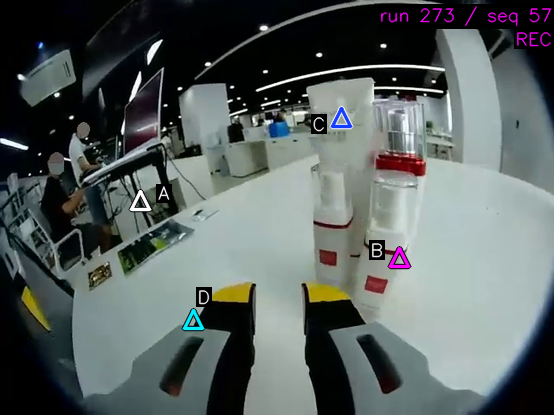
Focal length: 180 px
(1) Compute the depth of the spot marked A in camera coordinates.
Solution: 1176 mm
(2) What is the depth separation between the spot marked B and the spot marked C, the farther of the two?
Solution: 34 mm
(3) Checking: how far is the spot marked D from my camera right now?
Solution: 149 mm
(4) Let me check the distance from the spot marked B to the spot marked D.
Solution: 194 mm
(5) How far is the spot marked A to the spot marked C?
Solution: 1572 mm
